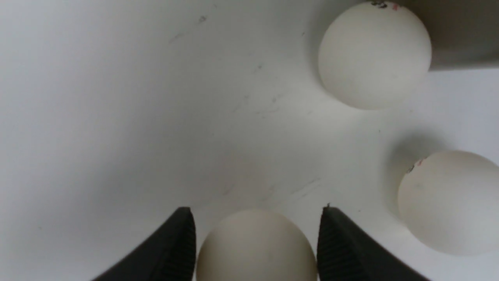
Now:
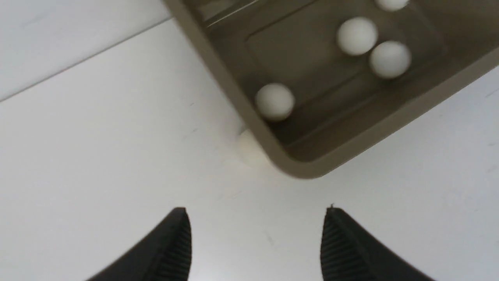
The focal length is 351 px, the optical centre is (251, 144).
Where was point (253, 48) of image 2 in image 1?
out of view
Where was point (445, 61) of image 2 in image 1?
out of view
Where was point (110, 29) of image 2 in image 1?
out of view
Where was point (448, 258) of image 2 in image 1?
out of view
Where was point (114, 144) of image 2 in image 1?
out of view
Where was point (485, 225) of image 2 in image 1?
out of view
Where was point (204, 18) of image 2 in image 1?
out of view
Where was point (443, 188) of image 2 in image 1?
out of view
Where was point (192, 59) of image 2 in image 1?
out of view
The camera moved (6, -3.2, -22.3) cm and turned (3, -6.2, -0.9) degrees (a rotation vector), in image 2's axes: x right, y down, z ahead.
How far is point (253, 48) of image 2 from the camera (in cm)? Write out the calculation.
Match in image 1: out of view, so can't triangulate
Depth by eye ≈ 39.7 cm
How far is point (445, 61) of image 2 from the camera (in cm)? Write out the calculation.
Match in image 1: out of view, so can't triangulate
Depth by eye ≈ 40.5 cm
